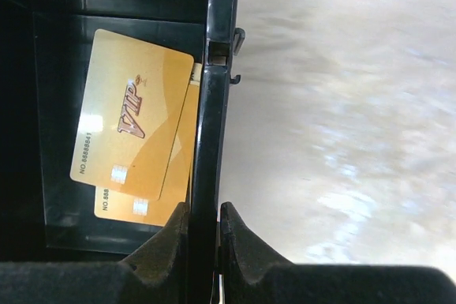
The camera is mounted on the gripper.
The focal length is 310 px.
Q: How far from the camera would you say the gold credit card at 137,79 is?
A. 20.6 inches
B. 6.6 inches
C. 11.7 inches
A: B.
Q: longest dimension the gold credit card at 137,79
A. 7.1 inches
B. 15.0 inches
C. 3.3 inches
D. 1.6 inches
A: C.
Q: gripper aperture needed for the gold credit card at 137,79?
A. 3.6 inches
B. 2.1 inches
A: B.
